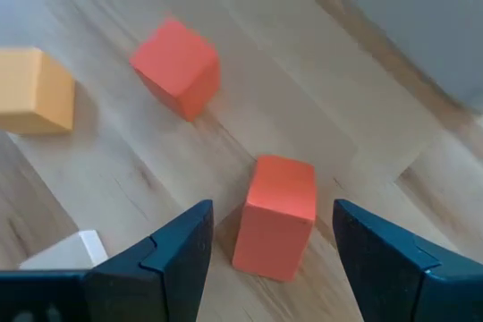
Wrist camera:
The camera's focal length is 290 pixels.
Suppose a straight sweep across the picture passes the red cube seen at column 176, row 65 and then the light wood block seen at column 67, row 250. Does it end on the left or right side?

left

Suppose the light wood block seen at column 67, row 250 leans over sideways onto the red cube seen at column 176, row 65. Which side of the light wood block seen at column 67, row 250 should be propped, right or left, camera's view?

right

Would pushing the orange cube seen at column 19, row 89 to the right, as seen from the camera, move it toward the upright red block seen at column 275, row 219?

yes

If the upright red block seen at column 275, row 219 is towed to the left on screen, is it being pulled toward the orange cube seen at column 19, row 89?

yes

